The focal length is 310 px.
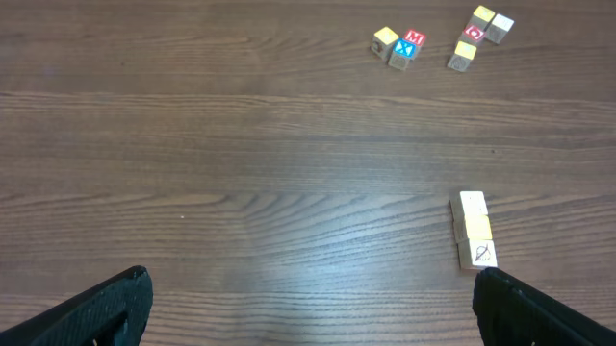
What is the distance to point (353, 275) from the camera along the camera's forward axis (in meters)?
0.371

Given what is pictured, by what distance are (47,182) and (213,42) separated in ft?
1.015

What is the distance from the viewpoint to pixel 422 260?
383 mm

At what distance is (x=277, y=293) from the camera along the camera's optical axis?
0.359 metres

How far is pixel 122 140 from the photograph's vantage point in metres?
0.426

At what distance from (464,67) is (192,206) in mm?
465

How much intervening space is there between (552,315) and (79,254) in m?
0.443

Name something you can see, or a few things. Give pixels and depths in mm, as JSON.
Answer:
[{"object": "blocks", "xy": [472, 229], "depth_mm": 370}]

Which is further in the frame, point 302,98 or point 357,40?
point 357,40

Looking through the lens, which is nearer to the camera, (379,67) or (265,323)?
(265,323)

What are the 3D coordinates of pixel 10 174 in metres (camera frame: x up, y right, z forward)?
(-0.001, -0.386, 0.399)

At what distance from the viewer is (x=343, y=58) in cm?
51.1

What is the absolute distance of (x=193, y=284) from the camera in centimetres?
35.7

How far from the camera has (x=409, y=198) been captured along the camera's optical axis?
0.415 meters

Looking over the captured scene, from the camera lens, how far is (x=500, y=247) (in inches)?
15.54

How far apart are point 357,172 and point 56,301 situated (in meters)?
0.384

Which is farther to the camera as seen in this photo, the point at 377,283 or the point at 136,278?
the point at 377,283

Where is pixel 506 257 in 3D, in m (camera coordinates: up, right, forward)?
(-0.105, 0.248, 0.390)
